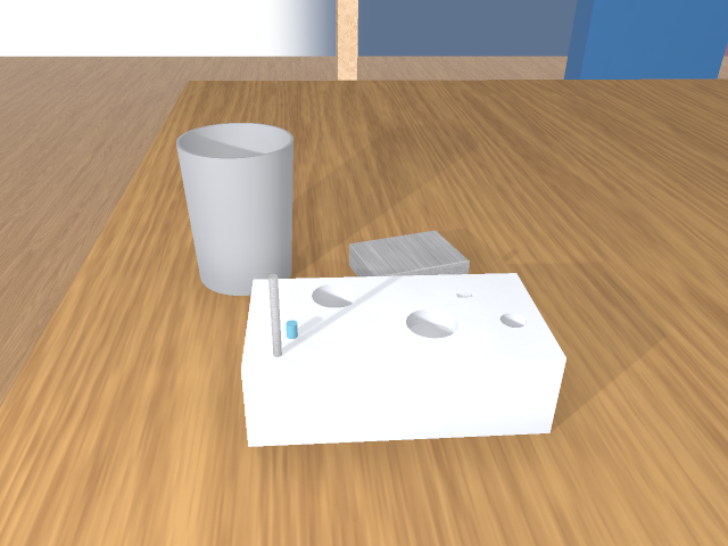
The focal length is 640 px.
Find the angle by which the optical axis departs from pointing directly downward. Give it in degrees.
~60 degrees
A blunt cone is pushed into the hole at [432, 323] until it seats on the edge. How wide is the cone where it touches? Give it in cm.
~3.1 cm
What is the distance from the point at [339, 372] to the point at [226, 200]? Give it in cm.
~17.8 cm
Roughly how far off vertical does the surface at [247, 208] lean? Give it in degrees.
~3 degrees
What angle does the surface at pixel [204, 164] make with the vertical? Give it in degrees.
~3 degrees
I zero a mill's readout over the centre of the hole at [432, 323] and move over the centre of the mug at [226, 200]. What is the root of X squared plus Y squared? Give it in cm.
~20.6 cm
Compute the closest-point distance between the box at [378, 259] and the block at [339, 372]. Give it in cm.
~5.7 cm
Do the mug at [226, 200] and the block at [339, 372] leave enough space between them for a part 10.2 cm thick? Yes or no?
no
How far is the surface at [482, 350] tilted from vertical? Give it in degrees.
~90 degrees
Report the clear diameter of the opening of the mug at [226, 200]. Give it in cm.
~8.2 cm
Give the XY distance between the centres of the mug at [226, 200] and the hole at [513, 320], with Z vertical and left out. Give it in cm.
~23.8 cm
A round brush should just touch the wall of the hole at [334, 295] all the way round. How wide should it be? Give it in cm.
~2.9 cm
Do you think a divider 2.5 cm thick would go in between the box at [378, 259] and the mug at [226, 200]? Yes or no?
yes
